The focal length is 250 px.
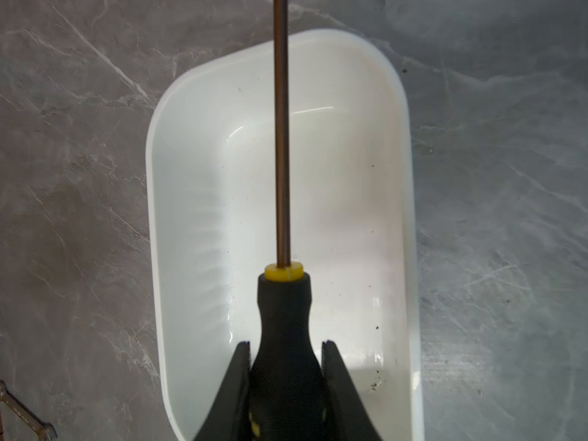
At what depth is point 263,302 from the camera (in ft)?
0.27

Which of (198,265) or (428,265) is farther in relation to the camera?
(198,265)

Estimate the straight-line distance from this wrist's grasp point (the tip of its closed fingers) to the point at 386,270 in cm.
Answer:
10.8

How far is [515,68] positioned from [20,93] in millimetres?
544

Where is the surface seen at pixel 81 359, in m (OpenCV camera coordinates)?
(-0.266, 0.163, 0.315)

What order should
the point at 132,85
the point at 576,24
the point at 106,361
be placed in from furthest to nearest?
the point at 106,361 → the point at 132,85 → the point at 576,24

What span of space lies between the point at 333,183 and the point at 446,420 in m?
0.17

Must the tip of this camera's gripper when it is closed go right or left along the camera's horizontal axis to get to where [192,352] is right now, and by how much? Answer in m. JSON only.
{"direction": "left", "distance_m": 0.076}

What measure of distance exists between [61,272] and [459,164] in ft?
1.47

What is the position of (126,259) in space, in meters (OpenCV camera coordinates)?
(-0.186, 0.040, 0.277)

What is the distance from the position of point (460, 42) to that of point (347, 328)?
0.656 ft

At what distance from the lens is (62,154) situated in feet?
1.01

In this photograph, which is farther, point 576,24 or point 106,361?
point 106,361

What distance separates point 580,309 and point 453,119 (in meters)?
0.13

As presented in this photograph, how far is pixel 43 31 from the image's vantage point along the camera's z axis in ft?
1.01

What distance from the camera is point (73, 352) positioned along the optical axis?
31.9 centimetres

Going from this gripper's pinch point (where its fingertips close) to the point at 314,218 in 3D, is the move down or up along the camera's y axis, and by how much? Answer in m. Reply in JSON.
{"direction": "up", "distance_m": 0.050}

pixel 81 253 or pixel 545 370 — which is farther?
pixel 81 253

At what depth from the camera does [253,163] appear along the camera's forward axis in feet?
0.69

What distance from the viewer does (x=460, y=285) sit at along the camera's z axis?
0.539 ft

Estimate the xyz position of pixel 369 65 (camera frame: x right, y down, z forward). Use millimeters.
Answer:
(37, -72, 120)

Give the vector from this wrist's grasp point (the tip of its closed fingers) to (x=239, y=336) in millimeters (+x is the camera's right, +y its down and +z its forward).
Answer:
(-48, 48, 127)

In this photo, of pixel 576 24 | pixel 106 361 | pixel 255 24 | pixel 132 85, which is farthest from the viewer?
pixel 106 361

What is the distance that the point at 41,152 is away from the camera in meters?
0.32

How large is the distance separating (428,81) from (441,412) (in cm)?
21.1

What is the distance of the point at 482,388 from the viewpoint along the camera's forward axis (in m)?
0.16

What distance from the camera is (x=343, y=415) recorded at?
5.9cm
